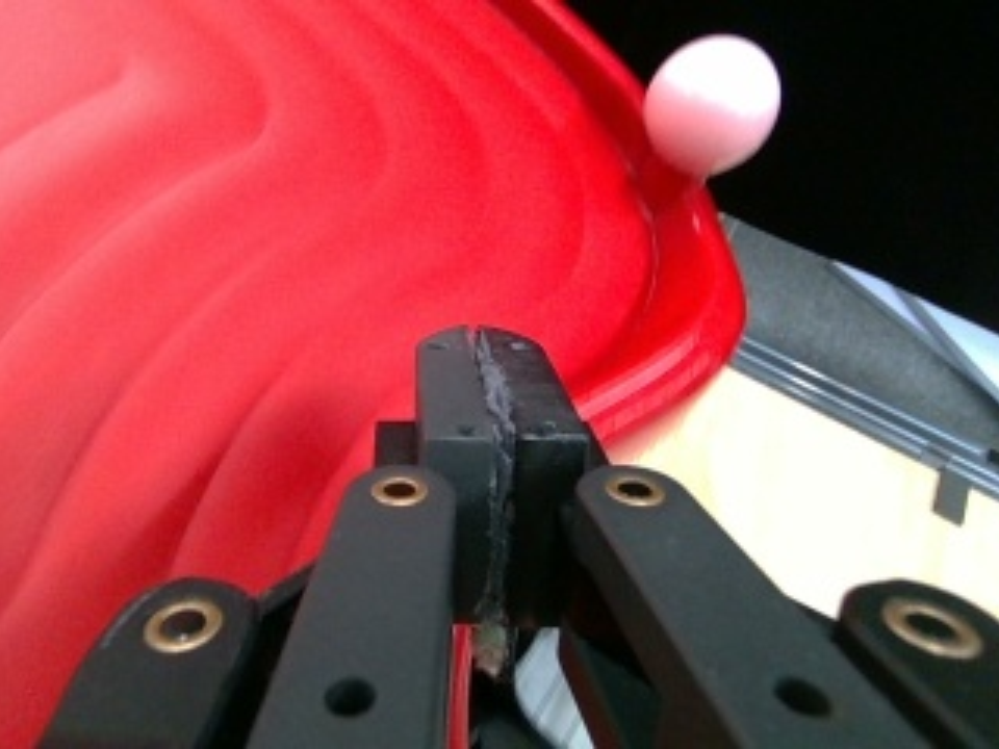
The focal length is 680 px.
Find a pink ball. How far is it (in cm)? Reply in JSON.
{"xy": [716, 95], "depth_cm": 16.5}
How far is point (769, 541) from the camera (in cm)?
47.5
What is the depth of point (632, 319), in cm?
17.8
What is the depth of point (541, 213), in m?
0.190
